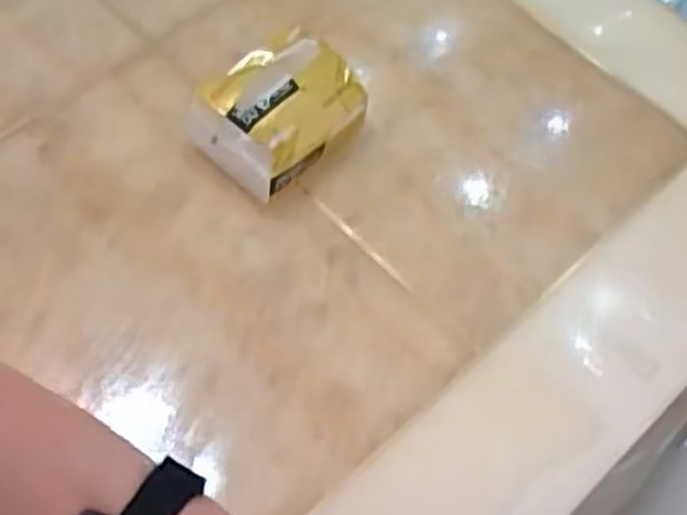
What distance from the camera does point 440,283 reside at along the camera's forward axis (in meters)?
0.699

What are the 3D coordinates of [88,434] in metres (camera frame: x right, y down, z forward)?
(-0.107, 0.075, 0.357)

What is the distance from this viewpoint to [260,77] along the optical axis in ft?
2.247

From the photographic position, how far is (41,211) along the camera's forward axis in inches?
27.30

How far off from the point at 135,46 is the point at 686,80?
0.529 metres

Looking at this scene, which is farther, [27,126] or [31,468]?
[27,126]

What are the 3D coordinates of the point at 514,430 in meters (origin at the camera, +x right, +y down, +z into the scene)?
(0.126, 0.128, 0.645)

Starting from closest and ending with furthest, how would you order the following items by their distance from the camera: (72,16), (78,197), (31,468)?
1. (31,468)
2. (78,197)
3. (72,16)

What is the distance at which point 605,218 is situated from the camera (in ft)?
2.473

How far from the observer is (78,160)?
720 millimetres

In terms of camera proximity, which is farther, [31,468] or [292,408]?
[292,408]

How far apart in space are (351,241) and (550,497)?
24.5 centimetres

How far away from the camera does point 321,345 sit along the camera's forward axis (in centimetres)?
64.4

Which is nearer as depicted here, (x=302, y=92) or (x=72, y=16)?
(x=302, y=92)

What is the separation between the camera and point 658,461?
28.01 inches

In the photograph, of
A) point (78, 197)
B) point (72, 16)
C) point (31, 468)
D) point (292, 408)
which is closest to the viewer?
point (31, 468)

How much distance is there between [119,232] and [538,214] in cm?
35.1

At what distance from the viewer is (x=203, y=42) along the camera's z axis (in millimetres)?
804

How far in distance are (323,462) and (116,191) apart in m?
0.284

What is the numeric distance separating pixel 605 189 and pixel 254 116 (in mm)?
314

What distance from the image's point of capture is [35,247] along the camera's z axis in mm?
671

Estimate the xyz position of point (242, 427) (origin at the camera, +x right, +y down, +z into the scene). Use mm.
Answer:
(-74, 124, 623)

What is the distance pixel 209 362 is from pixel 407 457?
6.48 inches
